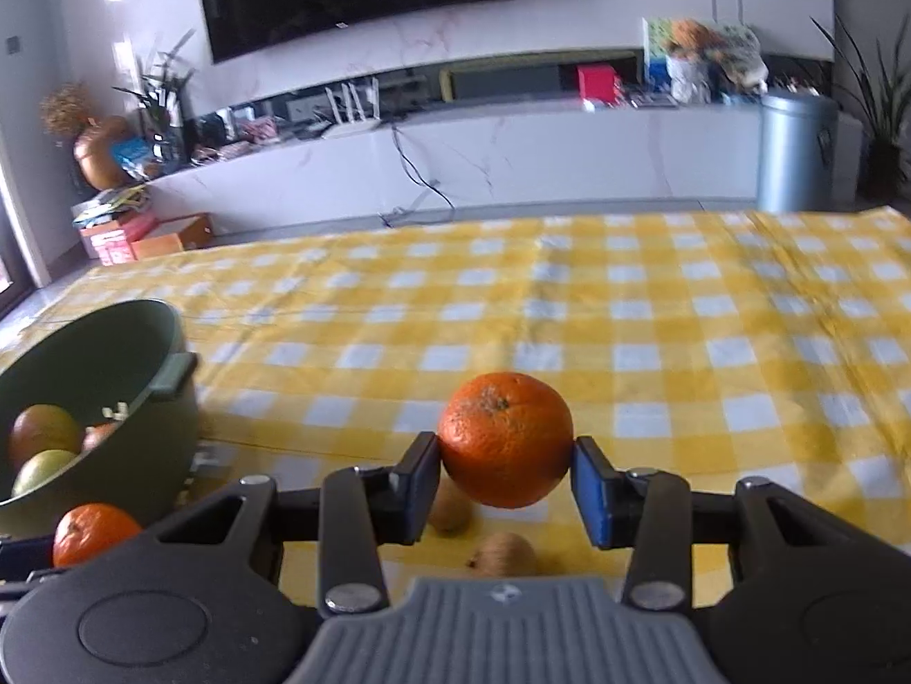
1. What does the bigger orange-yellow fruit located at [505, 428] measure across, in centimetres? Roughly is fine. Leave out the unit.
4
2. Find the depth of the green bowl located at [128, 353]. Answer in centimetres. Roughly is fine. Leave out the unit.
31
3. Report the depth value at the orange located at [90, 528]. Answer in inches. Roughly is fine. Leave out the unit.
5
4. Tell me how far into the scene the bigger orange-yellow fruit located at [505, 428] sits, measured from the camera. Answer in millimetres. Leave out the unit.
133
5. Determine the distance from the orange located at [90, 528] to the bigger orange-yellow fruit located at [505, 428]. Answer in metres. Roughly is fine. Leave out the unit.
0.16
